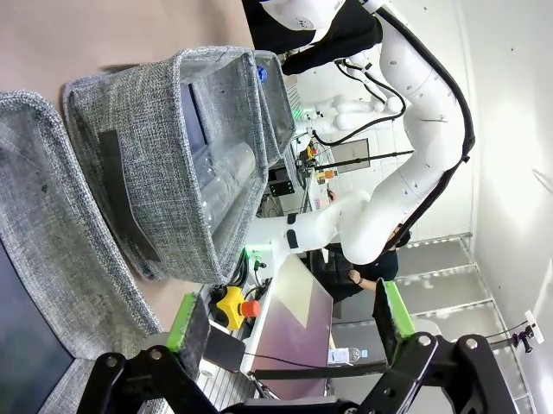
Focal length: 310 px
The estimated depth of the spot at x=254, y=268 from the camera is 876 mm.
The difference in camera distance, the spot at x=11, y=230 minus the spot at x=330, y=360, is -987 mm.
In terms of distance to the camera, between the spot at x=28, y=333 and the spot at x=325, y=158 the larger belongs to the spot at x=325, y=158.
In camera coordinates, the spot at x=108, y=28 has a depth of 278 mm.
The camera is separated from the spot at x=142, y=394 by 86 mm.
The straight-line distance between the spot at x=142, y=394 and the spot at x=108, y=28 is 364 mm.
